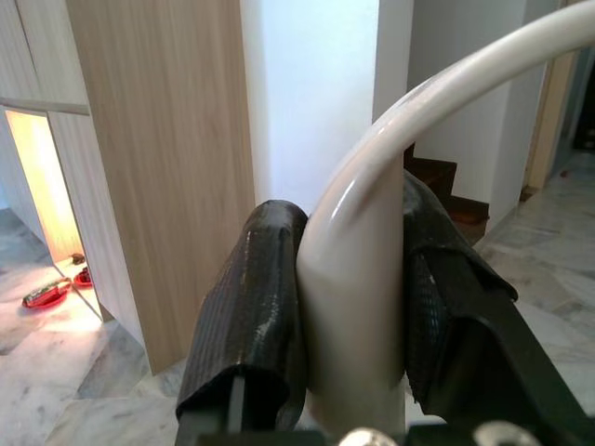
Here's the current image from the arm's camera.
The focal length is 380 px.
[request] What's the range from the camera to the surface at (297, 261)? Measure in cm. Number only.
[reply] 6.8
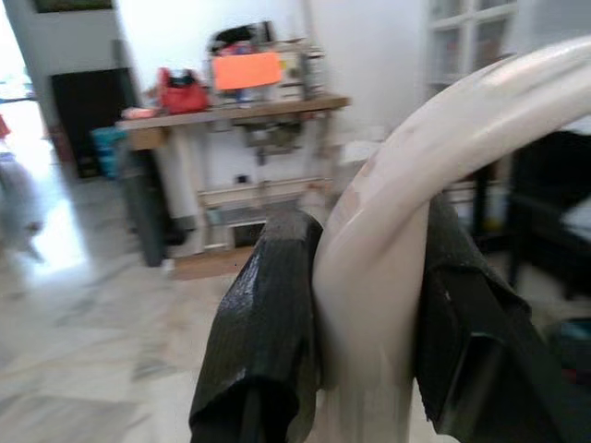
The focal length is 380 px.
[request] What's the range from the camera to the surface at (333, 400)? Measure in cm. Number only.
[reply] 7.6
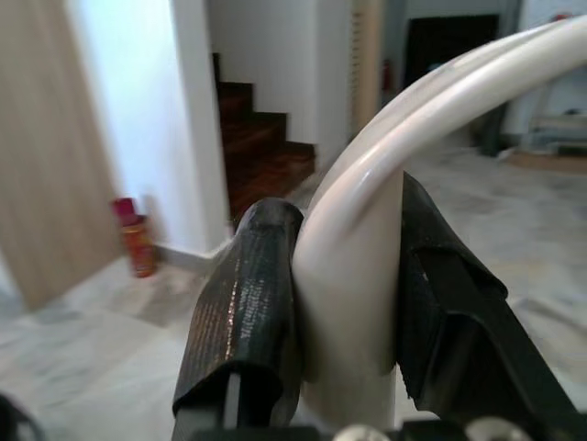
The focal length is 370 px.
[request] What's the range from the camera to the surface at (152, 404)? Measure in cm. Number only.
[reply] 92.9
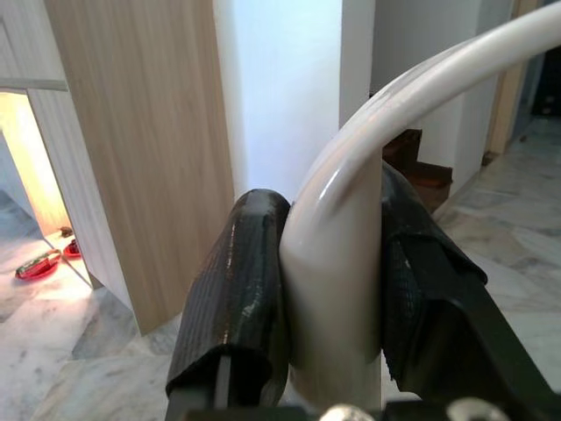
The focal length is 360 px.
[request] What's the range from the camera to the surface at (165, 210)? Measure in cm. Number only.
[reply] 103.8
